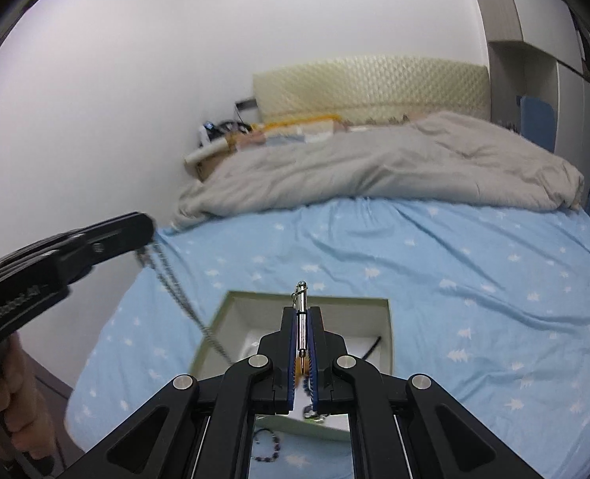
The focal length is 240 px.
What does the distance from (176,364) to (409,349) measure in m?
0.420

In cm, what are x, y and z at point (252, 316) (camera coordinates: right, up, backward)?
(-7.2, -13.0, -39.5)

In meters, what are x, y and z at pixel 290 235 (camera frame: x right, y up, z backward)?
(-0.013, 0.009, -0.633)

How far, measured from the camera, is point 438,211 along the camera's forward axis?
584 mm

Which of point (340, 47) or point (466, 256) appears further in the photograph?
point (340, 47)

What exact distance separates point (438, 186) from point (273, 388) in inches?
27.81

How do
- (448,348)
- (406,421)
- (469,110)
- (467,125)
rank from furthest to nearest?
1. (469,110)
2. (467,125)
3. (448,348)
4. (406,421)

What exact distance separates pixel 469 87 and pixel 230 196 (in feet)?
5.779

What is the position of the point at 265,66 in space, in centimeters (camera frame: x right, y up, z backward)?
(-22.6, 130.2, -148.2)

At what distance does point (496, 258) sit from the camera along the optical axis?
411mm

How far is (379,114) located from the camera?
1.461 meters

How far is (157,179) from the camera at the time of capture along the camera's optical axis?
1261 mm

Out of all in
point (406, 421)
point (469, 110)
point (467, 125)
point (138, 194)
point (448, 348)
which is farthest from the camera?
point (469, 110)

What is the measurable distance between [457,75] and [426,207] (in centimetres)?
140.4

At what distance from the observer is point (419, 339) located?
334 mm

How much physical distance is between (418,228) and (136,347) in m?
0.730

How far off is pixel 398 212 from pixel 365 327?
0.385 meters

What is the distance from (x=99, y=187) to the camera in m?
0.854

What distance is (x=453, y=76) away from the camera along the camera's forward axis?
112.6 centimetres

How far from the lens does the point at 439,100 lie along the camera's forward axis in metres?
1.264

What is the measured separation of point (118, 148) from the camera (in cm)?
94.3

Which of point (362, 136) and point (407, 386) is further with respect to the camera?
point (362, 136)

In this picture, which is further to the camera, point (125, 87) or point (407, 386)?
point (125, 87)
